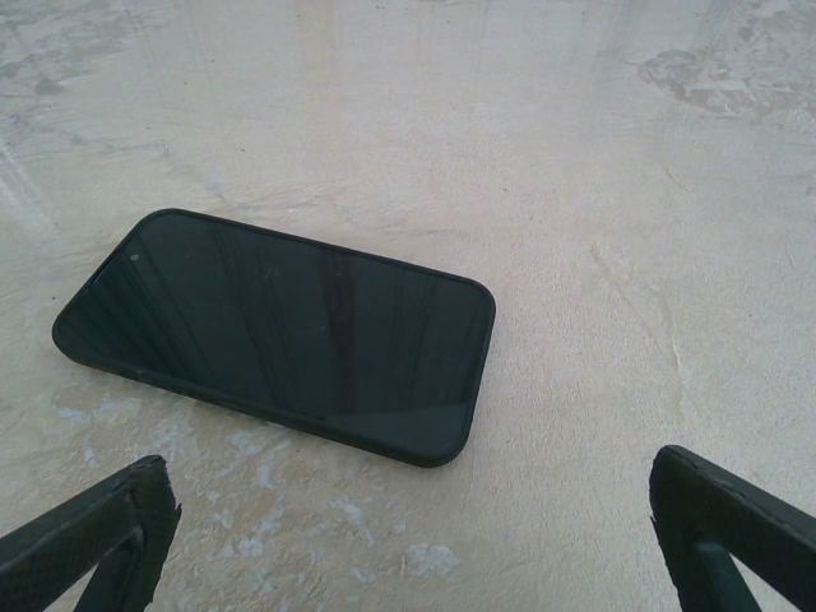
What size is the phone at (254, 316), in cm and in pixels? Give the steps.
True size ≈ 15.1 cm
Edge pixels: (95, 270), (479, 383)
Size in the image = √((479 − 95)² + (383 − 270)²) = 400 px
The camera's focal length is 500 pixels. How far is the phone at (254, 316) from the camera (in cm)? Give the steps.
Depth = focal length × true size ÷ size in the image = 500 × 15.1 ÷ 400 = 18.9 cm
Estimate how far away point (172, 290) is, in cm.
18.8
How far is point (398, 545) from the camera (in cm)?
14.4
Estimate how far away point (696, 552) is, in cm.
8.0
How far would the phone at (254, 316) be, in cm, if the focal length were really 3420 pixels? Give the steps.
Depth = focal length × true size ÷ size in the image = 3420 × 15.1 ÷ 400 = 129.1 cm
